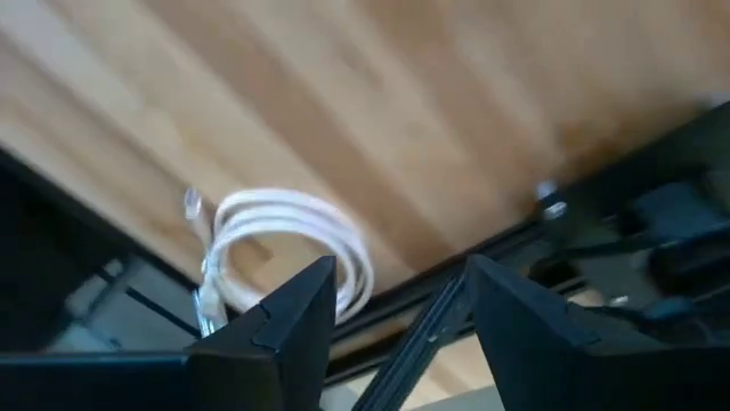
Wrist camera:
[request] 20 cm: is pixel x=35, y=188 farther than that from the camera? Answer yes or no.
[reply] Yes.
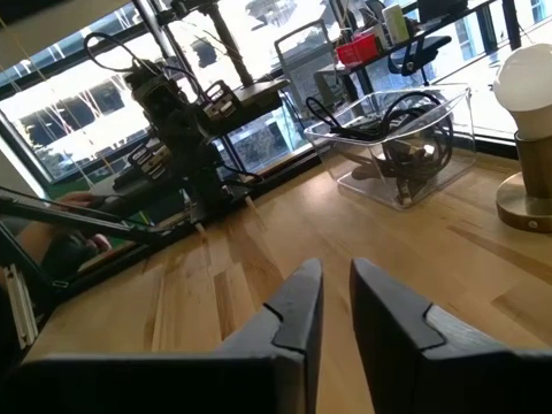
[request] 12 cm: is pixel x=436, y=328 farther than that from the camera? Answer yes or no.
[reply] No.
